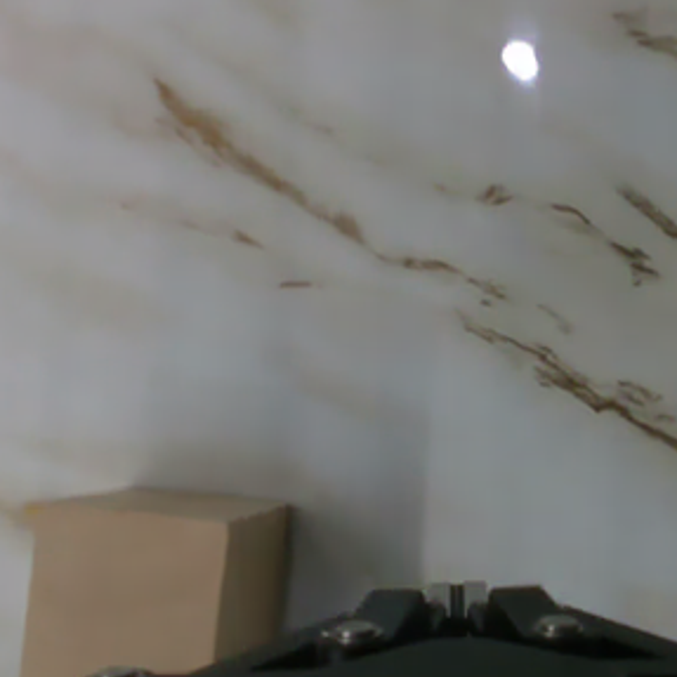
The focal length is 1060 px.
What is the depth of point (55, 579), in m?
0.297
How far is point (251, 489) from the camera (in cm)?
35.1
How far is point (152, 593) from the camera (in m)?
0.294
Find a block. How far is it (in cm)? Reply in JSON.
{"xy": [152, 595], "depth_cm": 29.4}
